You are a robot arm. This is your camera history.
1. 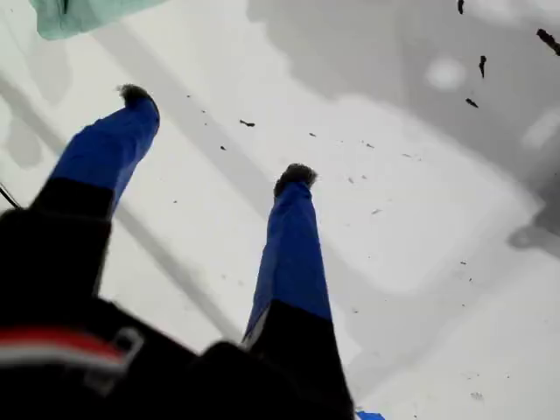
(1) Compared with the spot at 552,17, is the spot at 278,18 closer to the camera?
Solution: No.
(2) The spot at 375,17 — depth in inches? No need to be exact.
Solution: The picture puts the spot at 375,17 at a depth of 7 inches.
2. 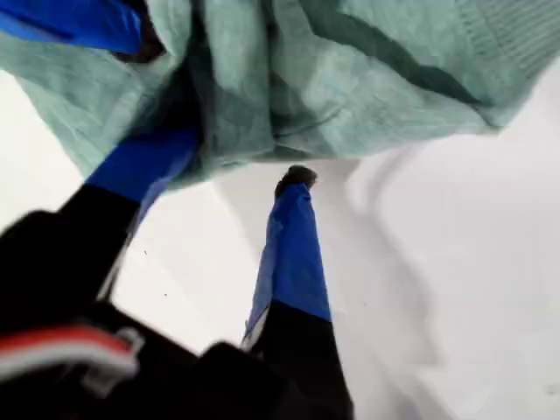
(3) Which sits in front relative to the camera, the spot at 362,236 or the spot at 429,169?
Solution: Looking at the spot at 362,236 and the spot at 429,169, what sits nearer the lens is the spot at 429,169.
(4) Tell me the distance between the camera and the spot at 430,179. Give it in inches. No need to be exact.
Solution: The spot at 430,179 has a depth from the camera of 6 inches.
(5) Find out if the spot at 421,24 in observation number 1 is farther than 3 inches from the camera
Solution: Yes.
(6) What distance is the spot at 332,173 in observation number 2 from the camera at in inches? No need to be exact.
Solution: The spot at 332,173 in observation number 2 has a depth from the camera of 6 inches.
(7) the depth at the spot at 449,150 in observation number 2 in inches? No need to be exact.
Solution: As far as I can tell, the spot at 449,150 in observation number 2 is 6 inches from the camera.
